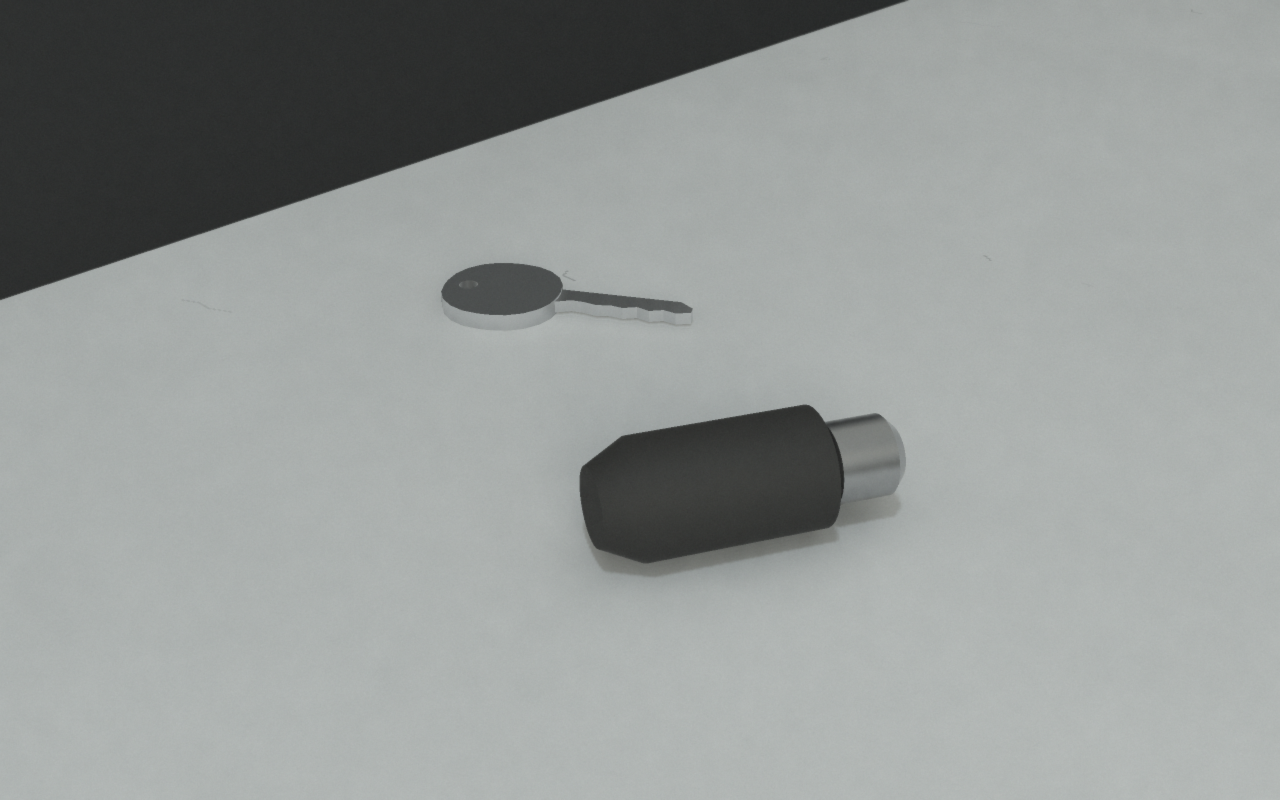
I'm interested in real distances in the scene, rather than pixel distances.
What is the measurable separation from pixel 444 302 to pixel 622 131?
11.7cm

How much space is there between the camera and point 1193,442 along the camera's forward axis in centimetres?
27.3

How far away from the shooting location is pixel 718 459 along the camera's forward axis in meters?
0.23

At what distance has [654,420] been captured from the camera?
0.28 meters

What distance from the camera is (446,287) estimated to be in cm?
32.1

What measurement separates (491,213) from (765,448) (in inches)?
5.89

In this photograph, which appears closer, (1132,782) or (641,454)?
(1132,782)

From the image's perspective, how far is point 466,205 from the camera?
368 mm

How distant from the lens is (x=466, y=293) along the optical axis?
0.32 meters

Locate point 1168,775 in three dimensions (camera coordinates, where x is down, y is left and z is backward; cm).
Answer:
(5.0, -7.0, -20.0)

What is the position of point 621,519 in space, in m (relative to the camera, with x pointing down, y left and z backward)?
(0.018, 0.003, -0.230)

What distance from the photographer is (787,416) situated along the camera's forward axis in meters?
0.24

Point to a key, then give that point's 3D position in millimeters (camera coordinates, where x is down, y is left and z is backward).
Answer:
(538, 299), at (-21, 21, -316)

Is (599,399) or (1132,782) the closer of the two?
(1132,782)

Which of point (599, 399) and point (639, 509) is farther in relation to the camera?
point (599, 399)

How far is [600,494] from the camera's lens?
23.1 centimetres

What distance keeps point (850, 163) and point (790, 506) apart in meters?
0.18

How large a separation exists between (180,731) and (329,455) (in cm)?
7.2
